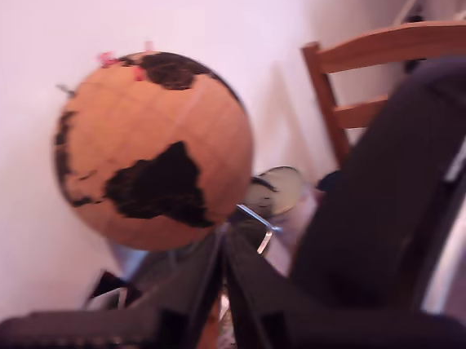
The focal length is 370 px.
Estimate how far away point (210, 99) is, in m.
0.406
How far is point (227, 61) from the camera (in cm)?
73.8
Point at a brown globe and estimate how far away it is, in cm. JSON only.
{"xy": [153, 144], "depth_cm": 37.3}
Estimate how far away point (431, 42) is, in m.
0.624
